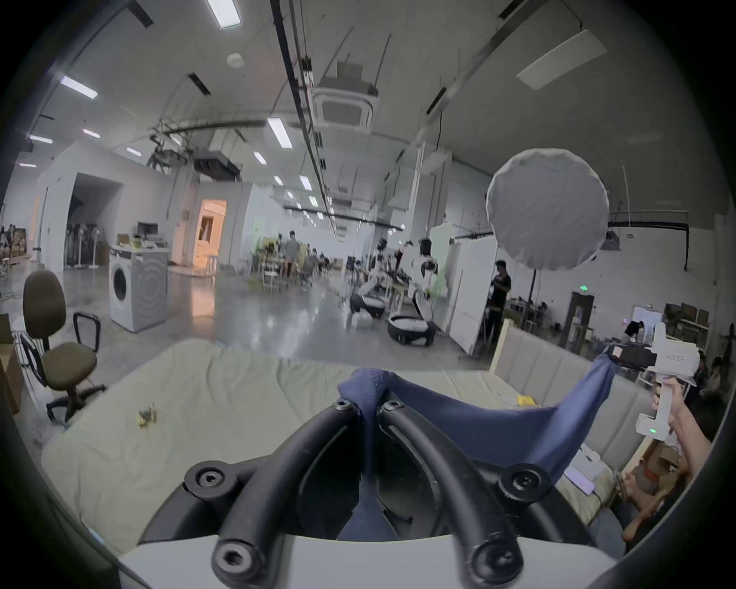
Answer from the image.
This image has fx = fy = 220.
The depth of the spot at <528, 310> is 1.48 metres.
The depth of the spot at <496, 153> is 4.48 metres.
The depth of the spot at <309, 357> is 2.25 metres.
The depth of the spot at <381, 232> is 7.15 metres.
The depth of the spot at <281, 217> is 6.94 metres.
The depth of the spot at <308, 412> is 0.72 metres.
